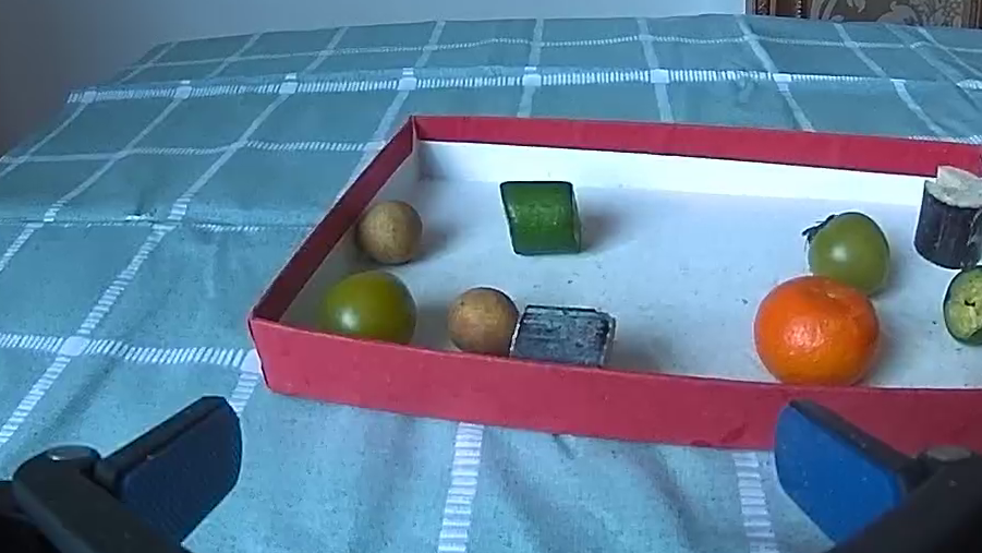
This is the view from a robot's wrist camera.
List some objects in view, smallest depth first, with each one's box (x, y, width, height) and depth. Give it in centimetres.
- green tomato: [320, 271, 96, 73]; 28.3 cm
- green tomato: [805, 212, 85, 84]; 30.7 cm
- green cucumber piece: [500, 181, 82, 74]; 34.3 cm

